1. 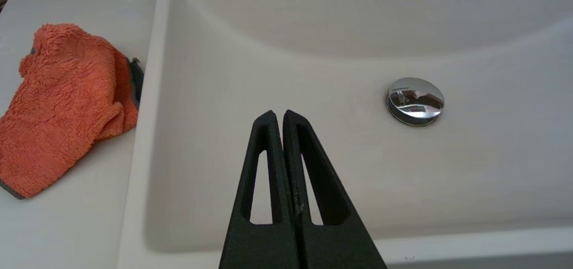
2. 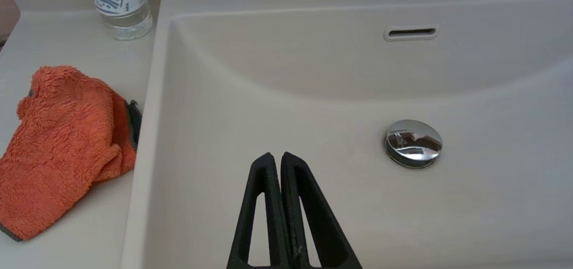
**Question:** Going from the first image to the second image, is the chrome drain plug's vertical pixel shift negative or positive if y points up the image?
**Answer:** negative

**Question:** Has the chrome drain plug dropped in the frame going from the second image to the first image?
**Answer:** no

